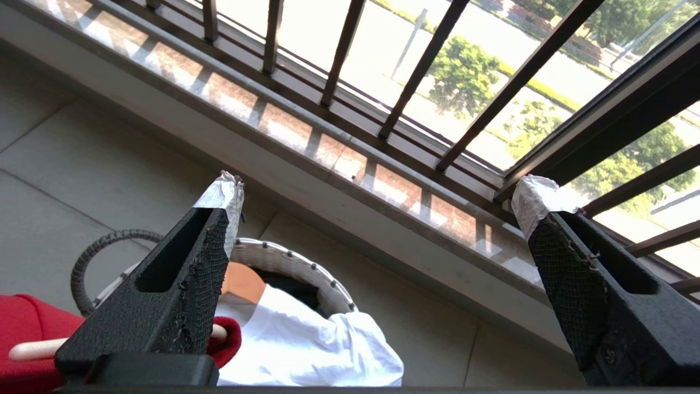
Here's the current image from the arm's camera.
For this image, determine the depth of point 54,261. In meters, please. Round it.
It's 0.75 metres away.
Is point 204,26 nearer the camera than point 92,231, or is it the reverse?
Point 204,26 is closer.
distance camera point 205,134
In meters, please. Round it.
Point 205,134 sits about 0.79 metres away.
For the log: distance between point 92,231 and point 179,169 (meters)? Round it.
Around 0.24 metres.
Estimate the distance between the camera and point 268,324. In meters, please. Round it.
Depth: 0.48 metres.
Is it point 179,169 or point 629,62 that's closer to the camera?
It looks like point 629,62 is nearer.
